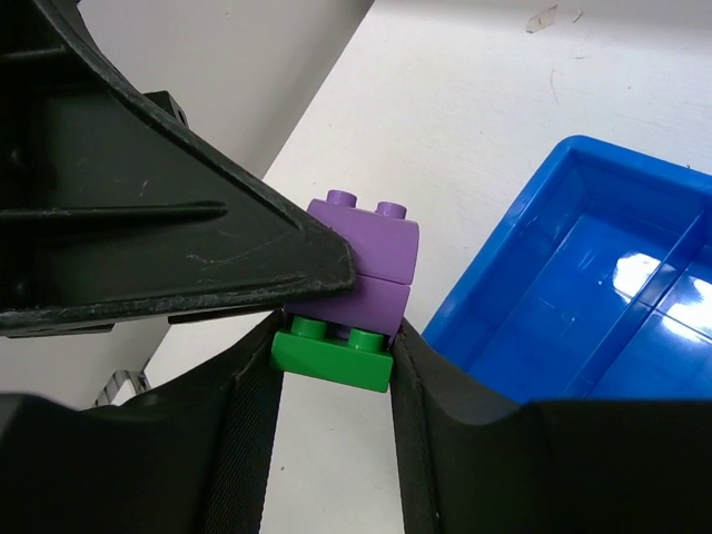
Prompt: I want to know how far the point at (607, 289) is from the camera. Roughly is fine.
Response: 13 inches

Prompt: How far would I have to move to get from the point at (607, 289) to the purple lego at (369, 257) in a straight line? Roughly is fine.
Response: 11 inches

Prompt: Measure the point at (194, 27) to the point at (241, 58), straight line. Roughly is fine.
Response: 3 inches

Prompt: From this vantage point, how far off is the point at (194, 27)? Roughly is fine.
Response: 21 inches

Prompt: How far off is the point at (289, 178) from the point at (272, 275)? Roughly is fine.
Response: 20 inches

